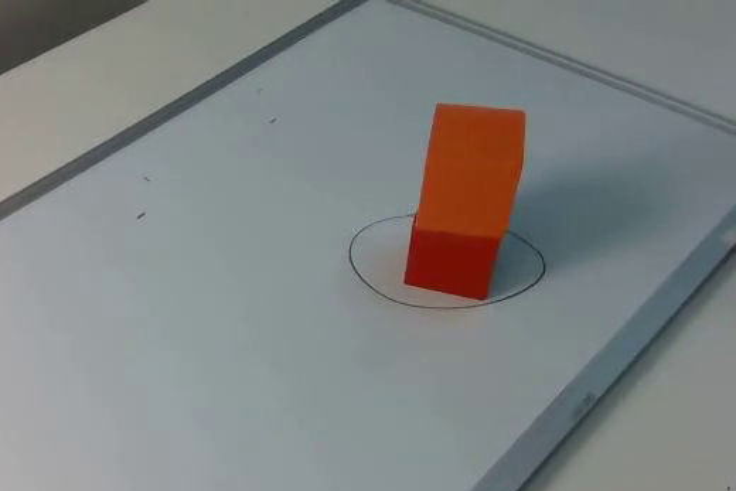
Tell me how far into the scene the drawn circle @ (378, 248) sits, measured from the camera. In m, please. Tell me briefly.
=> The drawn circle @ (378, 248) sits 0.562 m from the camera.
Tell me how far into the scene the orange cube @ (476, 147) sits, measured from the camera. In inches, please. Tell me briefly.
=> Looking through the camera, the orange cube @ (476, 147) is about 18.5 in away.
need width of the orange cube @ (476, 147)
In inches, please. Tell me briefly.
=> The orange cube @ (476, 147) measures 1.9 in across.
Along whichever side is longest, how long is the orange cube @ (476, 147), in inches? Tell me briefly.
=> The true length of the orange cube @ (476, 147), not its pixel size, is 4.3 in.
